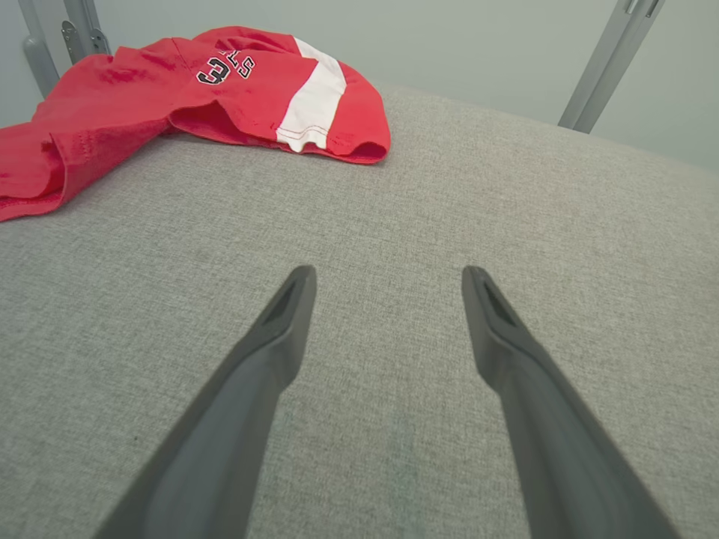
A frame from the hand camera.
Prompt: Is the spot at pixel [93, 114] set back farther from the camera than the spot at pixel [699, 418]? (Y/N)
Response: Y

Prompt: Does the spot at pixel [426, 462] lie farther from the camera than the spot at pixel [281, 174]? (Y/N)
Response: N

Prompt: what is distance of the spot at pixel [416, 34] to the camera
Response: about 24.5 inches

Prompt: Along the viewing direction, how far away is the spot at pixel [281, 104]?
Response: about 10.8 inches

